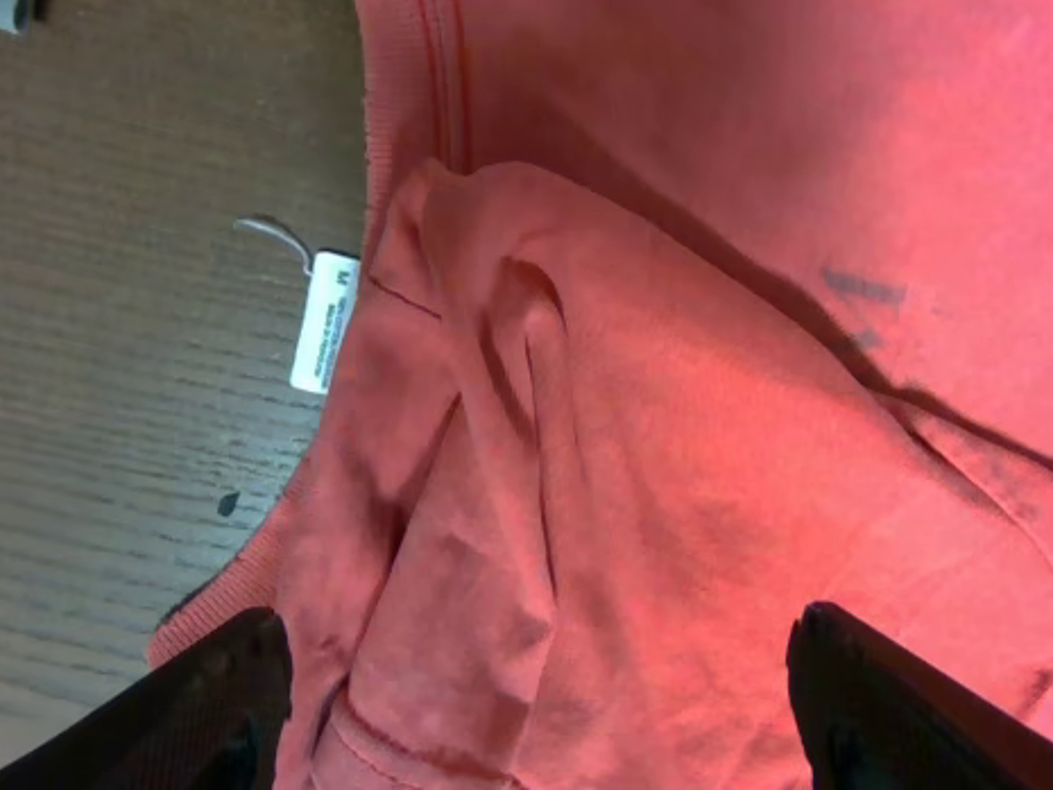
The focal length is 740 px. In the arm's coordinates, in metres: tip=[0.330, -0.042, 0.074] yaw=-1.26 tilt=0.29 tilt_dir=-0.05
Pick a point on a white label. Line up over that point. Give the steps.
White label: pixel (327, 322)
Going straight down, the gripper lands at: (506, 479)
Gap right in the picture ≈ -0.040 m
Gap up in the picture ≈ 0.033 m
Picture right, in the arm's axes = (cos(yaw), sin(yaw)) = (cos(-1.26), sin(-1.26)) = (0.306, -0.952)
Picture up, in the arm's axes = (-sin(yaw), cos(yaw)) = (0.952, 0.306)
Move = gap right × picture right + gap up × picture up = -0.040 × (0.306, -0.952) + 0.033 × (0.952, 0.306) = (0.019, 0.048) m
Target = tip + move = (0.330, -0.042) + (0.019, 0.048) = (0.349, 0.006) m
Distance to move = √(0.019² + 0.048²) = 0.052 m
Lined up before the move (within 0.02 m)? 0.052 ≥ 0.02, so no
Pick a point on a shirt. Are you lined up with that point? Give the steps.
Shirt: pixel (718, 431)
Going straight down, the gripper lands at: (506, 479)
Gap right in the picture ≈ 0.049 m
Gap up in the picture ≈ 0.009 m
Picture right, in the arm's axes = (cos(yaw), sin(yaw)) = (cos(-1.26), sin(-1.26)) = (0.306, -0.952)
Picture up, in the arm's axes = (-sin(yaw), cos(yaw)) = (0.952, 0.306)
Move = gap right × picture right + gap up × picture up = 0.049 × (0.306, -0.952) + 0.009 × (0.952, 0.306) = (0.024, -0.044) m
Target = tip + move = (0.330, -0.042) + (0.024, -0.044) = (0.354, -0.086) m
Distance to move = √(0.024² + (-0.044)²) = 0.050 m
Lined up (within 0.02 m)? 0.050 ≥ 0.02, so no
